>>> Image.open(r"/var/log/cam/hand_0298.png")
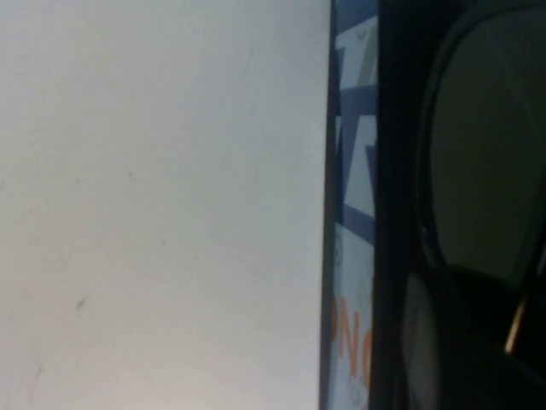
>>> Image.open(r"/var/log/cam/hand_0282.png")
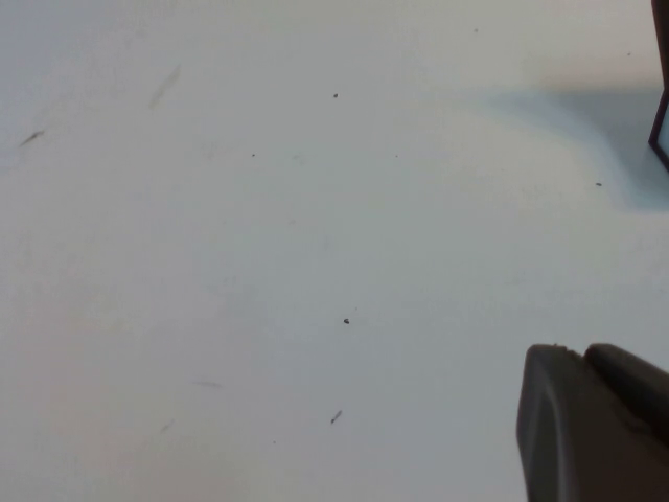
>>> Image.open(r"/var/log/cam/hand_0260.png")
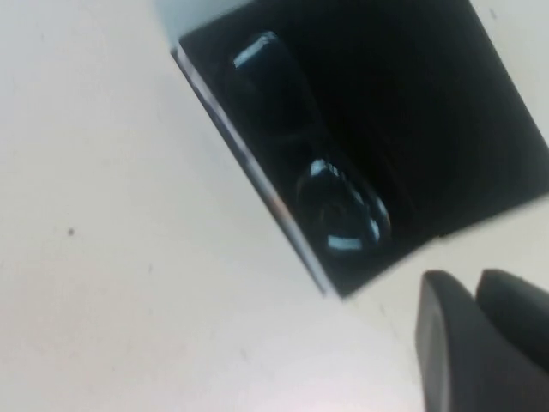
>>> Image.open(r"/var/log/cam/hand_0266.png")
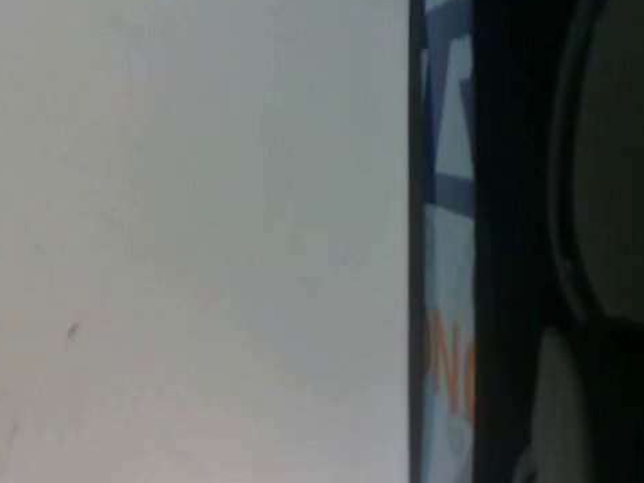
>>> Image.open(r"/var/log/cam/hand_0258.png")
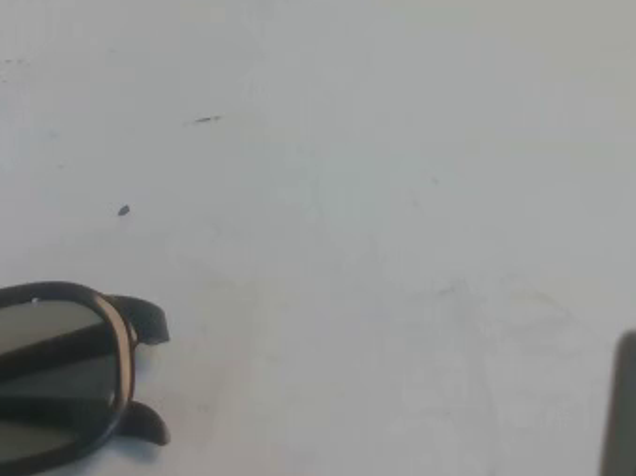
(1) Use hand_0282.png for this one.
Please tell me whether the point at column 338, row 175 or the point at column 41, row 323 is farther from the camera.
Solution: the point at column 338, row 175
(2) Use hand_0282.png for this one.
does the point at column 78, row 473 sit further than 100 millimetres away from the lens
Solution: yep
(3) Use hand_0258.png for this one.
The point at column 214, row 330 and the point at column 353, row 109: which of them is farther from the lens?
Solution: the point at column 353, row 109
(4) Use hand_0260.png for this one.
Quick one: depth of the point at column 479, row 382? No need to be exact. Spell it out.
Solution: sixty-nine millimetres
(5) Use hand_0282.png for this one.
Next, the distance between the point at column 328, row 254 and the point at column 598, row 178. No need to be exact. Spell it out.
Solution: one hundred forty-two millimetres
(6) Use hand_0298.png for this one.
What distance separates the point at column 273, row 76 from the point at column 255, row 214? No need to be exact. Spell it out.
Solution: forty-seven millimetres
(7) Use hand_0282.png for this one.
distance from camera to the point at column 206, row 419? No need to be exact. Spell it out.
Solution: two hundred forty-nine millimetres
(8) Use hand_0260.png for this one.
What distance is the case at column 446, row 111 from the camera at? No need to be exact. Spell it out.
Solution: two hundred sixty-nine millimetres
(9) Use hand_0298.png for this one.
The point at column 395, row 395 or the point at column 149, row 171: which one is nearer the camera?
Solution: the point at column 395, row 395
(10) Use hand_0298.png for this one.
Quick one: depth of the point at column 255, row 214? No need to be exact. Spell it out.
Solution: one hundred seventy-seven millimetres
